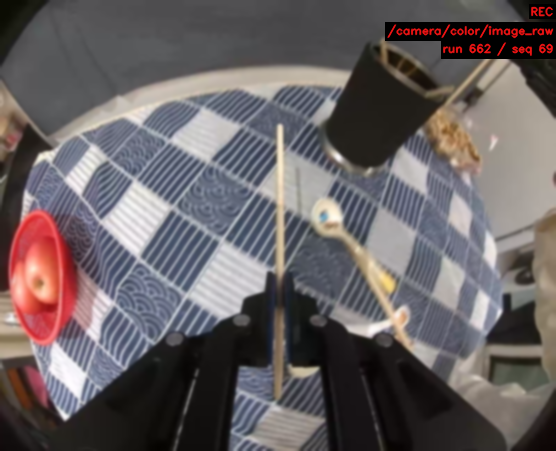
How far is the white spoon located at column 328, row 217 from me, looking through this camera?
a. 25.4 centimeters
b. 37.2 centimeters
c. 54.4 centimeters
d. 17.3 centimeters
a.
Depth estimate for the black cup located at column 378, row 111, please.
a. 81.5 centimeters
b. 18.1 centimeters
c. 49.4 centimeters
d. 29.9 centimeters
b.
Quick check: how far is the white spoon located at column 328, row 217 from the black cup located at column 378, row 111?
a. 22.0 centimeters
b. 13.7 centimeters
b.
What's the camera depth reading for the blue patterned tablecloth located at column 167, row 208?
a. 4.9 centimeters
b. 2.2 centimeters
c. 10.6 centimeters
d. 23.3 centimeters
d.
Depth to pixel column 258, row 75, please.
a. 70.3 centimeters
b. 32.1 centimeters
b.
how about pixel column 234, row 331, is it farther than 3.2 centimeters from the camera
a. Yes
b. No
a.
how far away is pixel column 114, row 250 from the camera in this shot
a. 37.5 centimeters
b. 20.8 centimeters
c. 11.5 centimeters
b.
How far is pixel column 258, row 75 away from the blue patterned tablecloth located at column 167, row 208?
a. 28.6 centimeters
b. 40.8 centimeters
a.
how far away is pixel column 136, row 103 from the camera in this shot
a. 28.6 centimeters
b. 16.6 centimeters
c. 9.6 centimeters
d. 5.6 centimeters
a.
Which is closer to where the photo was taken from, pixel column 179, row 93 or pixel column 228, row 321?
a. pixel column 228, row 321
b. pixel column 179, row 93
a.
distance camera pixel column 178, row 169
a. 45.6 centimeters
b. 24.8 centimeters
b.
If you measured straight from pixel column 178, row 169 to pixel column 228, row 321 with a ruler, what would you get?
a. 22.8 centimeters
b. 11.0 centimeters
a.
